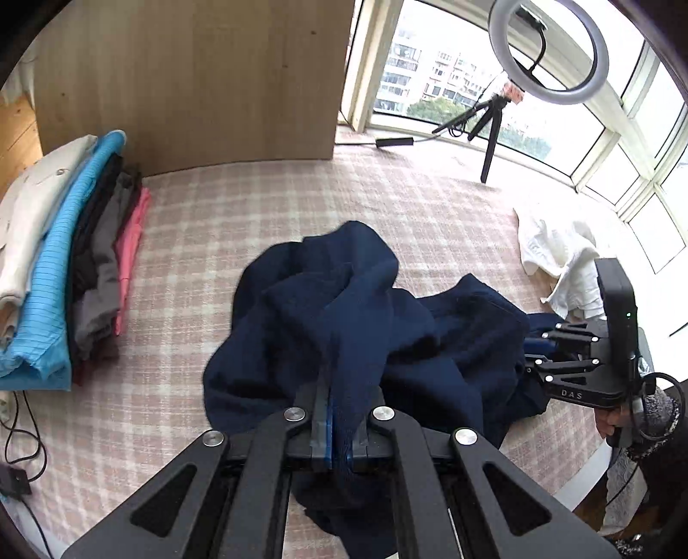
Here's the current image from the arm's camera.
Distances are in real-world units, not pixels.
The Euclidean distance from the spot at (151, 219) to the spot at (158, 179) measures 8.9 centimetres.
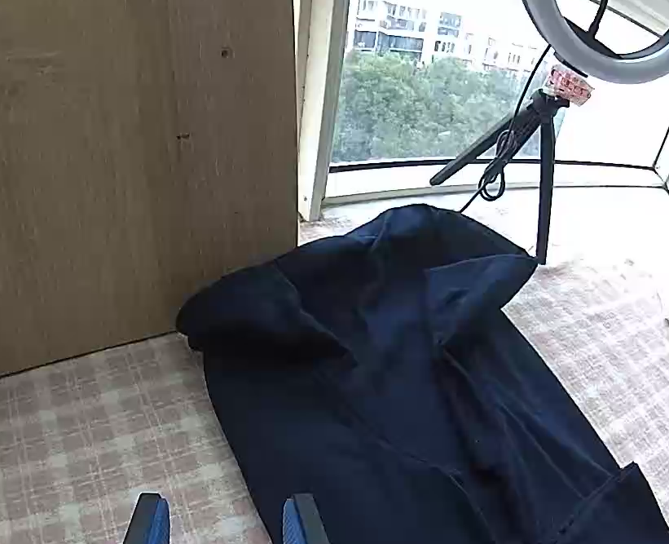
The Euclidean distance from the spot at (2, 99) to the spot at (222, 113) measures 12.7 centimetres.
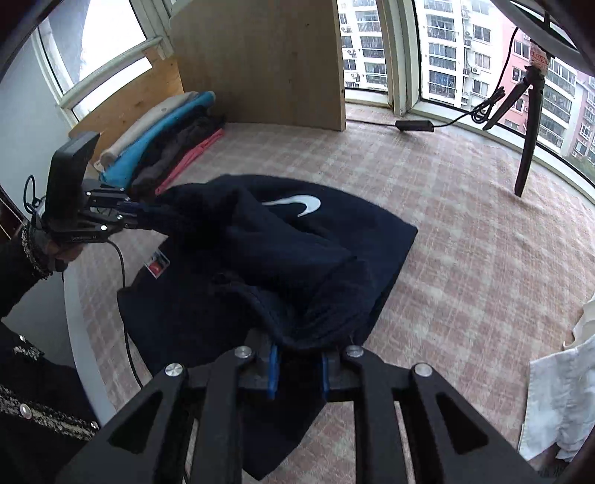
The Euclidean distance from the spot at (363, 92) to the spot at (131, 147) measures 48.3 centimetres.
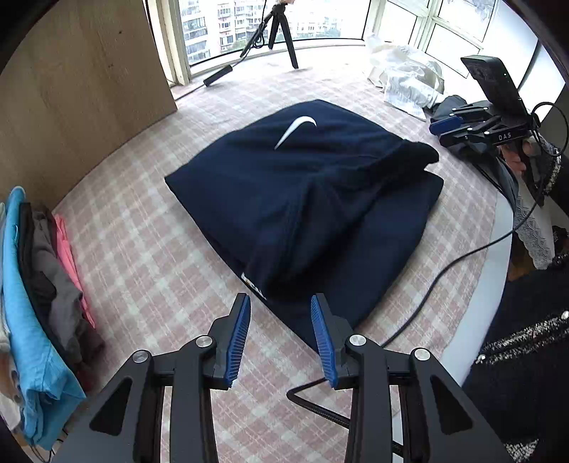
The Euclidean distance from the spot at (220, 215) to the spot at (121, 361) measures 18.3 centimetres.
